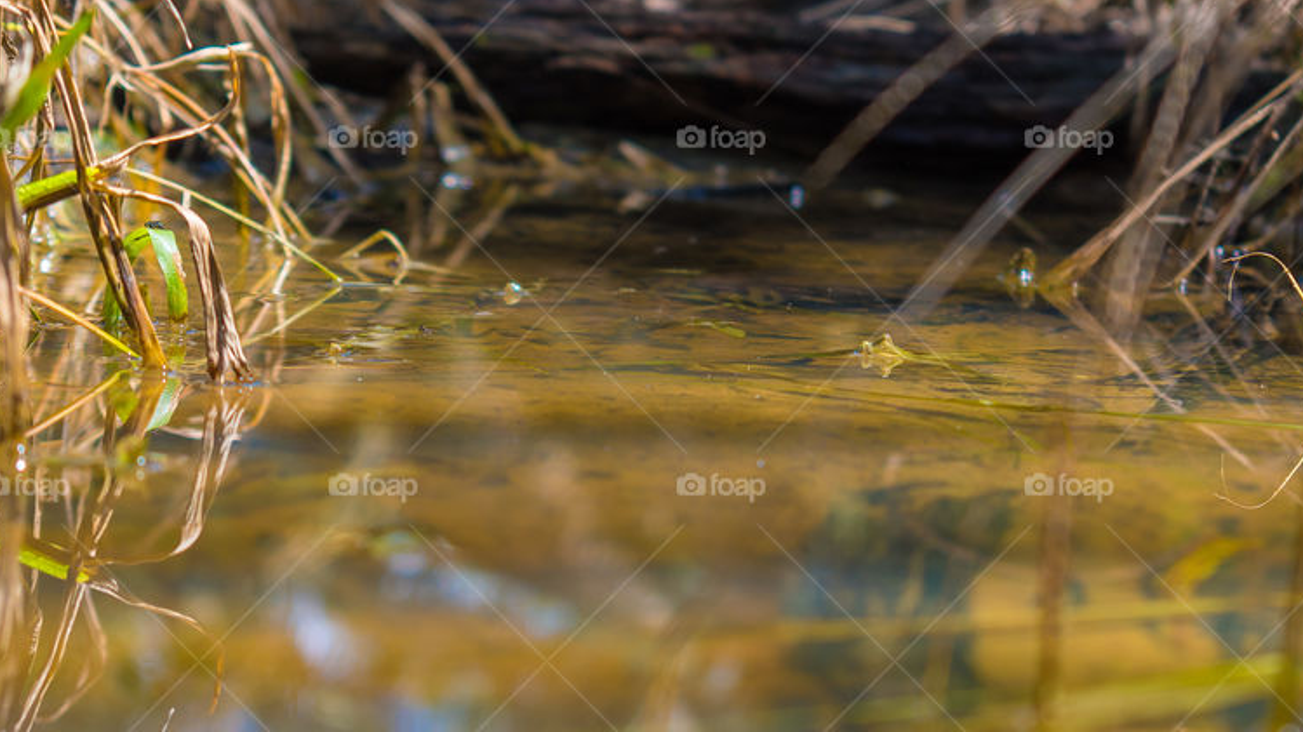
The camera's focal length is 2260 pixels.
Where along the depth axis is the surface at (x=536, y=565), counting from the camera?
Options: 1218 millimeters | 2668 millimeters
1218 millimeters

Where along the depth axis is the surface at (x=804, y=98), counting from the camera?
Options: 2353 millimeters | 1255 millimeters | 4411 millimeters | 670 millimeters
2353 millimeters

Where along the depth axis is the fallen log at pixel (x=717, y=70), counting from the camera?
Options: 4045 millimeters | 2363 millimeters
2363 millimeters

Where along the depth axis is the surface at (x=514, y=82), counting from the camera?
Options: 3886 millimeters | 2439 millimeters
2439 millimeters

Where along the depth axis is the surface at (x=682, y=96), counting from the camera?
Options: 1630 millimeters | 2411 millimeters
2411 millimeters

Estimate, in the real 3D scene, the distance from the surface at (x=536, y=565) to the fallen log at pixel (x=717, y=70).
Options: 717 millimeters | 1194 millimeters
1194 millimeters

